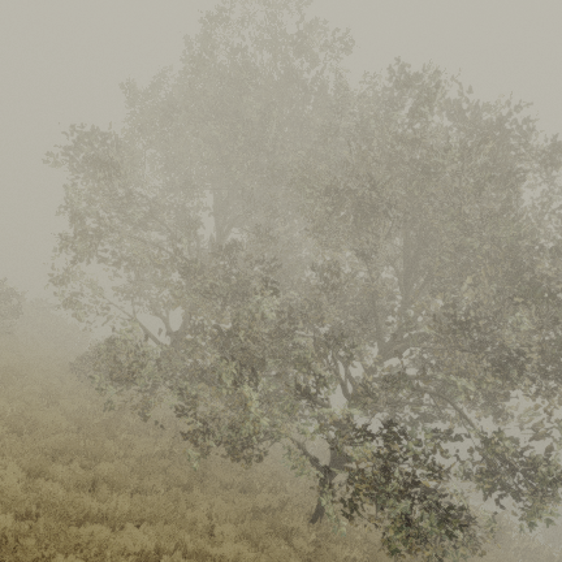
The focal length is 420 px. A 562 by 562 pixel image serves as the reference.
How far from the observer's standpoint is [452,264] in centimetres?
1066

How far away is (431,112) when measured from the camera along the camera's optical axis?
9.81 m

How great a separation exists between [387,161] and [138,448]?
390 inches

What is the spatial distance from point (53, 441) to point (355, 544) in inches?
311

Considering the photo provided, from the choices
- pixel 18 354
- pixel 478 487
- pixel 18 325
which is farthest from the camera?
pixel 18 325

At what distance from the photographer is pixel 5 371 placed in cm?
1333

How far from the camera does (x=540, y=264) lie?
9.41 metres

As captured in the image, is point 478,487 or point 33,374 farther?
point 33,374

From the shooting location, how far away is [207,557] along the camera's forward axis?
729cm

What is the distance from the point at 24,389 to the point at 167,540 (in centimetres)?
835

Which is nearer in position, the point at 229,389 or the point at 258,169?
the point at 229,389

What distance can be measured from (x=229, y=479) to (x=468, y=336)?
813 centimetres

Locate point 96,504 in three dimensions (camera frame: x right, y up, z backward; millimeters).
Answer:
(-3402, -4132, -6992)

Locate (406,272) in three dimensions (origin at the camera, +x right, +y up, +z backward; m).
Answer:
(3.68, 0.16, -12.94)

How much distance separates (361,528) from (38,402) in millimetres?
10193

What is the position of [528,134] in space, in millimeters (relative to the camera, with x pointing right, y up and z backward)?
(6320, 3661, -11918)

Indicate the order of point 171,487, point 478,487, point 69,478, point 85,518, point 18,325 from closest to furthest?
point 85,518
point 69,478
point 478,487
point 171,487
point 18,325

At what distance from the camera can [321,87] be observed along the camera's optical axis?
14.3 m

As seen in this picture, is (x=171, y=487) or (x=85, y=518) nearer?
(x=85, y=518)

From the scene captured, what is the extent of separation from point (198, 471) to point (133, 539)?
5.60 m

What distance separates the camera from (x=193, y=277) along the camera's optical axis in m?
12.1

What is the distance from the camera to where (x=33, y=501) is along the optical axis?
21.8 ft

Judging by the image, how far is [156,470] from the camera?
9.82 m
